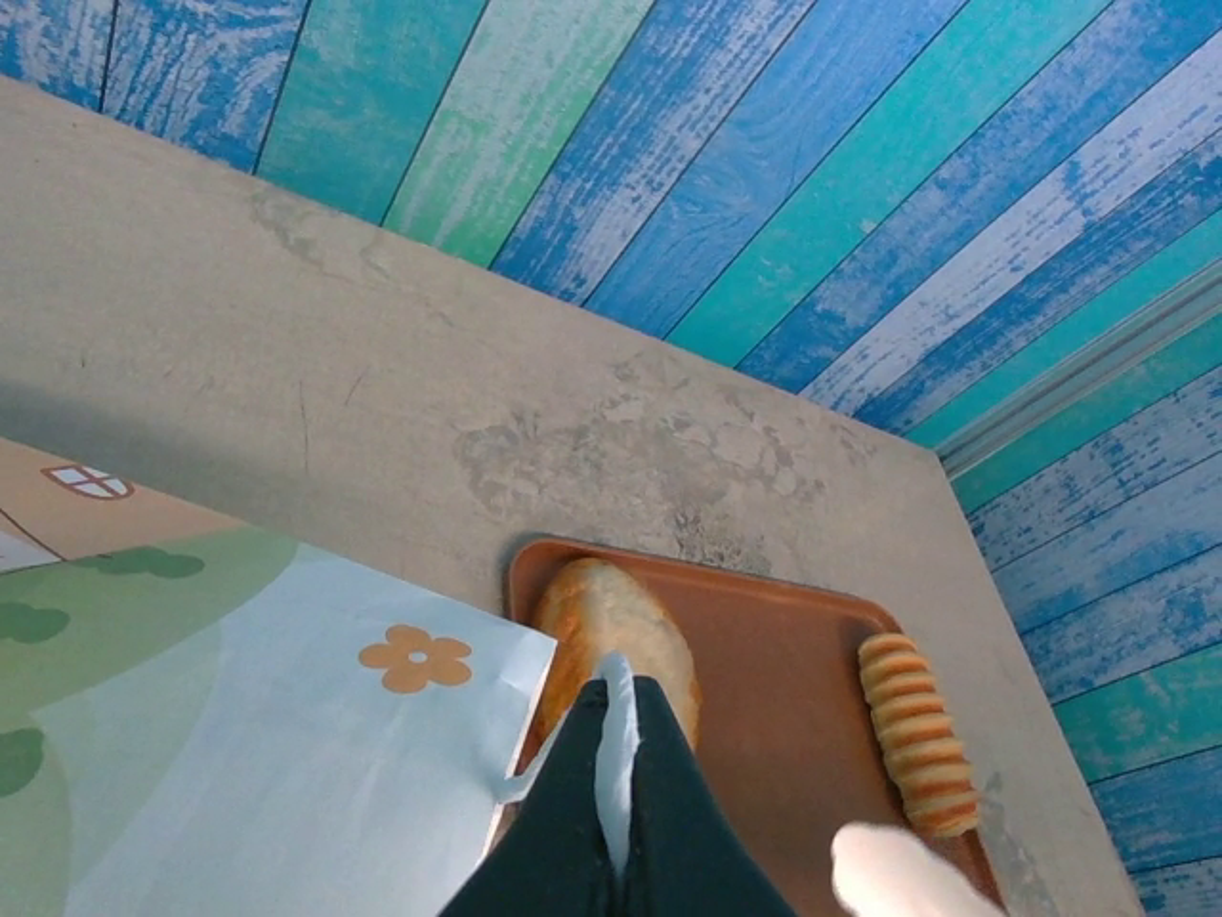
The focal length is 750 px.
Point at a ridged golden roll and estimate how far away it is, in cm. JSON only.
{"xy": [913, 726], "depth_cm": 53.4}
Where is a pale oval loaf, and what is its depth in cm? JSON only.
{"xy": [596, 610], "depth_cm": 40.8}
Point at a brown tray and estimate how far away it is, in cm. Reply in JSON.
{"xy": [791, 763], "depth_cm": 49.4}
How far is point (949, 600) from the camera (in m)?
0.742
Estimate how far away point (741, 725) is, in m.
0.489
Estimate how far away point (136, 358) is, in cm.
39.2
